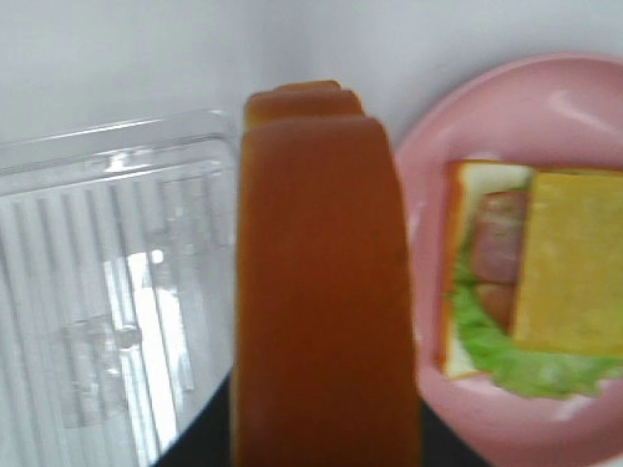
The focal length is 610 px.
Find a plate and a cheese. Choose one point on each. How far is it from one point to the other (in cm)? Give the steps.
Plate: at (567, 108), depth: about 32.0 cm
Cheese: at (603, 235), depth: about 29.8 cm
Gap in the image plane: about 6.6 cm
Depth gap = 32.0 - 29.8 = 2.2 cm
Straight-line distance = sqrt(gap in the image plane^2 + depth gap^2) = sqrt(6.6^2 + 2.2^2) = 7.0 cm
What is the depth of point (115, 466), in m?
0.306
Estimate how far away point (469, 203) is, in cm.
29.6
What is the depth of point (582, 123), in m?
0.323
